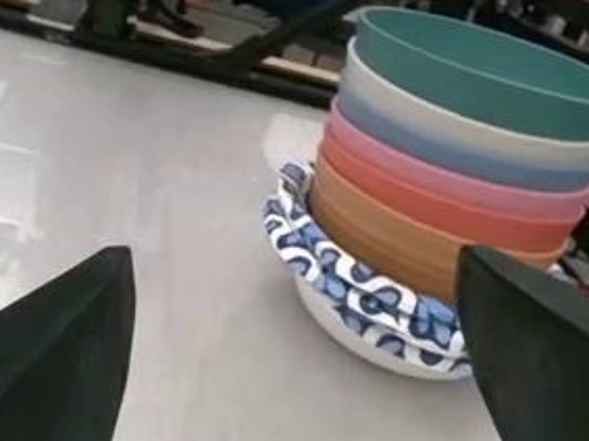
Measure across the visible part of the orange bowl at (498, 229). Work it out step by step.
Real span ≈ 12.9 cm
Opposite edges: (324, 159), (558, 243)
Apparent span = √((558 - 324)² + (243 - 159)²) = 249 px
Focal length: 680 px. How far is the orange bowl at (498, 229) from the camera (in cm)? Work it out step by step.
Distance from the camera = focal length × real span / apparent span = 680 × 12.9 / 249 = 35.2 cm
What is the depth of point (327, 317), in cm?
36.4
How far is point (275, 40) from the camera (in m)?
0.78
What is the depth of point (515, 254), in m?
0.34
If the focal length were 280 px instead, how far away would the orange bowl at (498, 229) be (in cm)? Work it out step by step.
Distance from the camera = focal length × real span / apparent span = 280 × 12.9 / 249 = 14.5 cm
